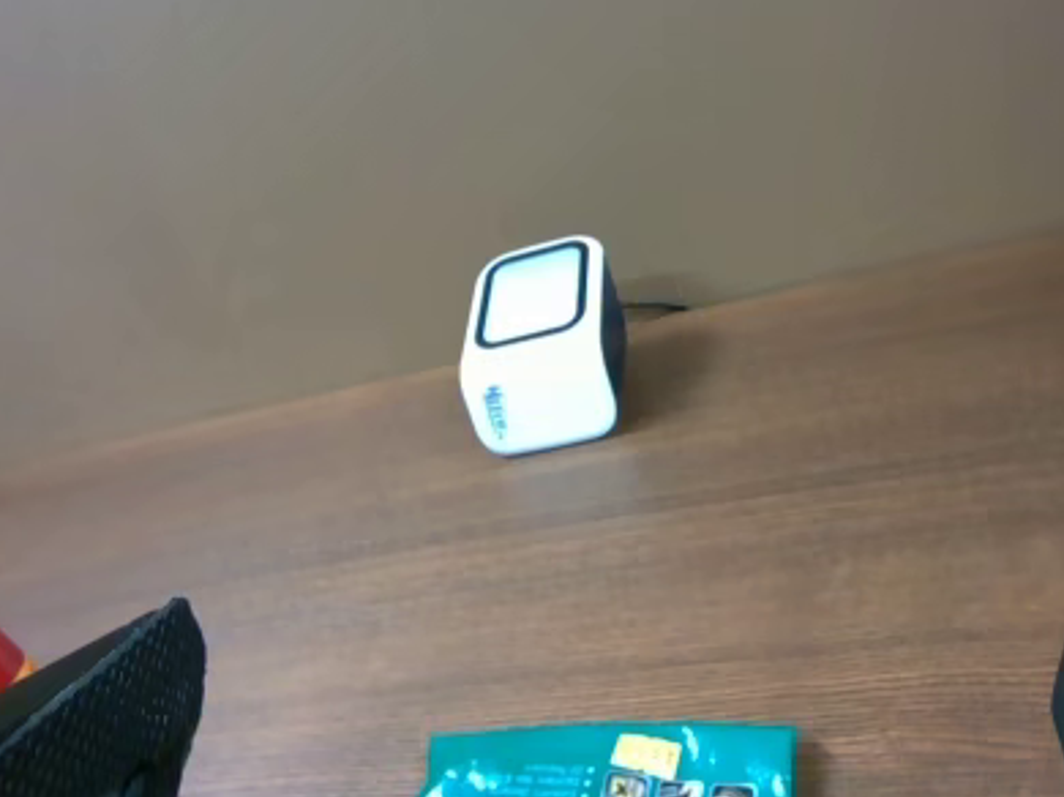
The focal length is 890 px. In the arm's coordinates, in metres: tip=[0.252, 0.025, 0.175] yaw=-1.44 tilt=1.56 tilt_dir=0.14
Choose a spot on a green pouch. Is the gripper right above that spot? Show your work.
Green pouch: at (612, 771)
Spot straight below the gripper: below the image
Offset right in the image ≈ -0.058 m
Offset up in the image ≈ 0.125 m
Image right, in the arm's axes = (cos(yaw), sin(yaw)) = (cos(-1.44), sin(-1.44)) = (0.130, -0.991)
Image up, in the arm's axes = (-sin(yaw), cos(yaw)) = (0.991, 0.130)
Move = offset right × image right + offset up × image up = -0.058 × (0.130, -0.991) + 0.125 × (0.991, 0.130) = (0.116, 0.074) m
Goal = tip + move = (0.252, 0.025) + (0.116, 0.074) = (0.368, 0.099) m
Distance to move = √(0.116² + 0.074²) = 0.138 m
Lined up (within 0.02 m)? 0.138 ≥ 0.02, so no
